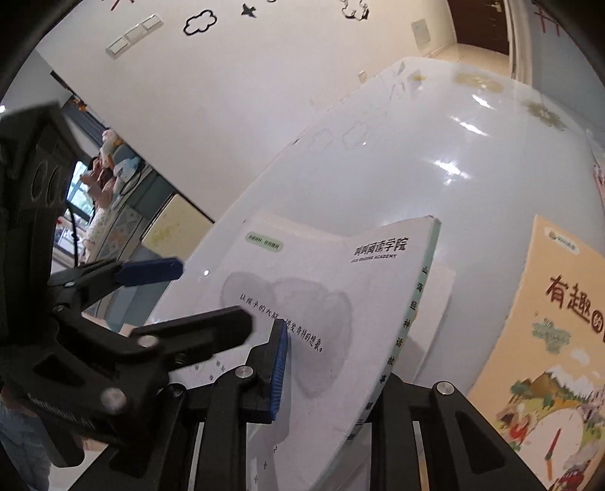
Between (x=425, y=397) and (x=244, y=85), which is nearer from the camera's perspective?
(x=425, y=397)

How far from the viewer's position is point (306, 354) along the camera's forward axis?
9.7 cm

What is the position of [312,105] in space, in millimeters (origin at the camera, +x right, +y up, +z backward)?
(41, 954, -1130)

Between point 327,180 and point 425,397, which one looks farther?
point 327,180

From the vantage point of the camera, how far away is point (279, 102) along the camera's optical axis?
99.8cm

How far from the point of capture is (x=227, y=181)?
1061 mm

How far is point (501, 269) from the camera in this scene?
105 mm

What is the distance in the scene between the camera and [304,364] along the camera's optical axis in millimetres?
95

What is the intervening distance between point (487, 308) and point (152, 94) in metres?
1.127

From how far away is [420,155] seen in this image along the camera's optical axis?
0.170 meters

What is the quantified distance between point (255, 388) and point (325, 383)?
27mm

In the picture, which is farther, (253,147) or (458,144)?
(253,147)

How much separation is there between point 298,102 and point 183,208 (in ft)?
2.757

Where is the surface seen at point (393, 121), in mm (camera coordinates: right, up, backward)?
(97, 161, -206)

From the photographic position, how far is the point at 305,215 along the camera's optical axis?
7.46 inches

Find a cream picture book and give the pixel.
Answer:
(548, 321)

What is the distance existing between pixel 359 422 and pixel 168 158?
1.084m

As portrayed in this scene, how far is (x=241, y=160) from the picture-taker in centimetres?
105.4
